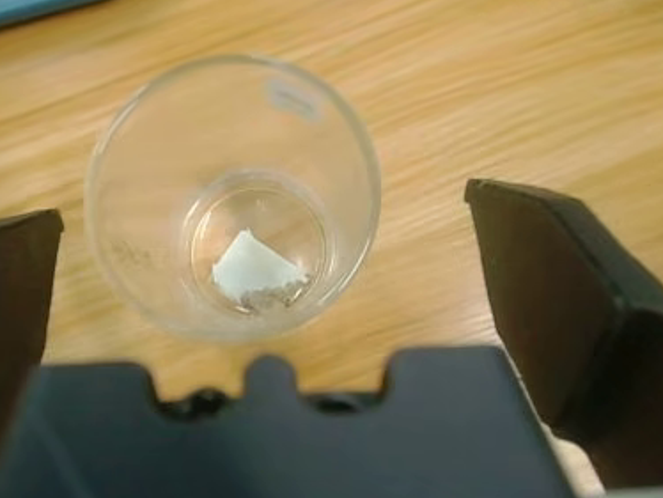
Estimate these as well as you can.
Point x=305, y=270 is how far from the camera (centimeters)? 20 centimeters.
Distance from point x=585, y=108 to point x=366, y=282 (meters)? 0.11 meters.
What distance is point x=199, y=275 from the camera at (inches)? 8 inches.
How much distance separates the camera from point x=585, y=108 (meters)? 0.22 meters.
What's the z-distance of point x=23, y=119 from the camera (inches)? 8 inches.
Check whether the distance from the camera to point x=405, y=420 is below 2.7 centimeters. No.
